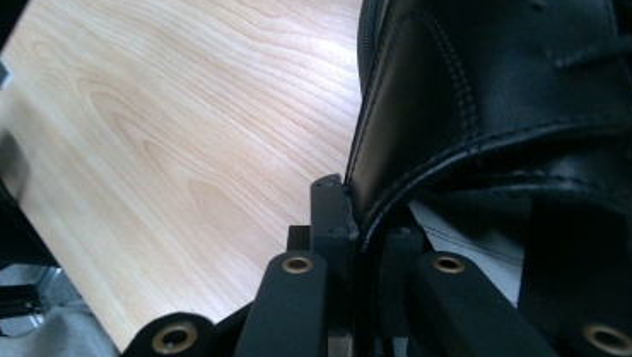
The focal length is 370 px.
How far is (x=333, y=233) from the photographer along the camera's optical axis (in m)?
0.082

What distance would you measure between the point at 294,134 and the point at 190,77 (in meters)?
0.106

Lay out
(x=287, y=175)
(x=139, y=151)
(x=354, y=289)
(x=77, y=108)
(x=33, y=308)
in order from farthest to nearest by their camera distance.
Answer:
(x=33, y=308) → (x=77, y=108) → (x=139, y=151) → (x=287, y=175) → (x=354, y=289)

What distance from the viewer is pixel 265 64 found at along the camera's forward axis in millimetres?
254

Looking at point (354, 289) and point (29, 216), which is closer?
point (354, 289)

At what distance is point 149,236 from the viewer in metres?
0.269

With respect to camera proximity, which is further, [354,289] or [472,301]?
[354,289]

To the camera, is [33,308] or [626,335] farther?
[33,308]

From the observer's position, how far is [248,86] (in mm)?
257

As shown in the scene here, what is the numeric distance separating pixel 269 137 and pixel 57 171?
0.716 feet

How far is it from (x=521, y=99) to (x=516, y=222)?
11.4 centimetres

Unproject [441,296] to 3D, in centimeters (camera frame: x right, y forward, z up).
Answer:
(2.2, 6.3, -2.0)

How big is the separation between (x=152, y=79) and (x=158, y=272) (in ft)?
0.498

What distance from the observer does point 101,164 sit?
0.306 meters

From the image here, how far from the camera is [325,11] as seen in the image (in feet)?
0.794

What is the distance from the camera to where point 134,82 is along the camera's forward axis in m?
0.308

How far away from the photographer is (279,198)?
0.753 feet

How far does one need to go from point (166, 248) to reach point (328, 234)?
21.2 cm

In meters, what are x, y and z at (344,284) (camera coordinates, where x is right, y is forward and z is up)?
(0.006, 0.082, -0.024)

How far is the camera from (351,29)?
9.10 inches

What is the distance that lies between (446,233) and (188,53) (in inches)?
9.02

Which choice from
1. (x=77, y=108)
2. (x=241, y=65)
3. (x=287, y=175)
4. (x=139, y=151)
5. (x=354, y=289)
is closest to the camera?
(x=354, y=289)

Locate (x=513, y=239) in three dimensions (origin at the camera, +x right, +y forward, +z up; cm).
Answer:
(9.1, 16.9, -2.8)
